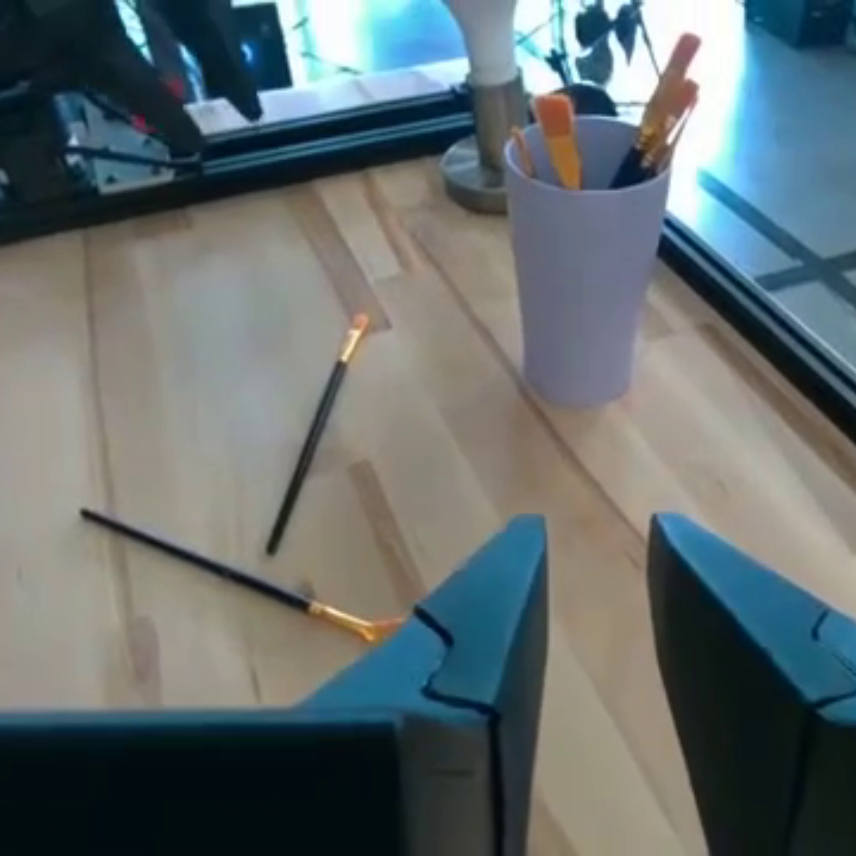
I'm teleoperating. How do I nudge the gripper in its own frame to get to the brush @ column 552, row 105? 0.6 cm left, 6.5 cm up and 21.4 cm forward
need the TCP aimed at the cup, camera frame up or down? up
How far forward, along the gripper's axis, is the cup from the tips of the jaws? 24.7 cm
